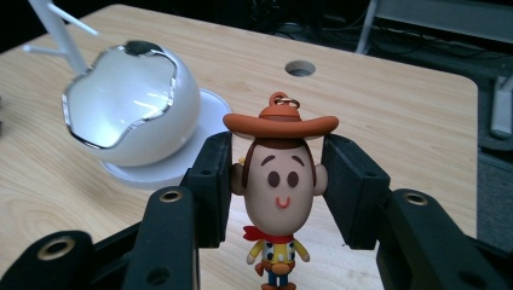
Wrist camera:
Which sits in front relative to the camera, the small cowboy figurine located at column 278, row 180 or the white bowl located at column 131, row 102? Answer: the small cowboy figurine
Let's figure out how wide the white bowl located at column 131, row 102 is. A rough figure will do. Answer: about 5 inches
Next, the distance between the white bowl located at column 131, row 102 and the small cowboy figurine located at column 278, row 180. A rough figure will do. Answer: about 10 inches
